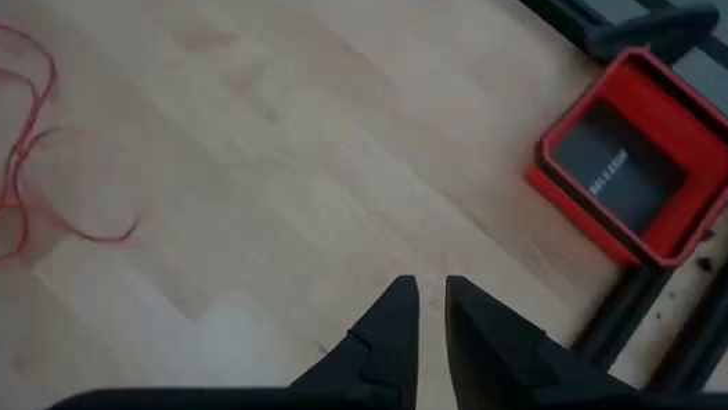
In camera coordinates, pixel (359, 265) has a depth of 12 inches.
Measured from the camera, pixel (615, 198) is 12 inches away.
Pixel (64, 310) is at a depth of 11 inches.
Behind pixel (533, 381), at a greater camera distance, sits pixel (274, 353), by 9 inches.
